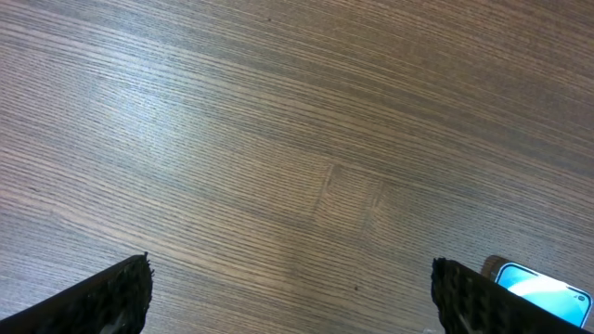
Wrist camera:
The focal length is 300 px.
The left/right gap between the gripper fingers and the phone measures 6.9 inches to the right.
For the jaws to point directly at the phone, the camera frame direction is down.
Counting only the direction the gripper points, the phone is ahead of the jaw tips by 3.1 inches.
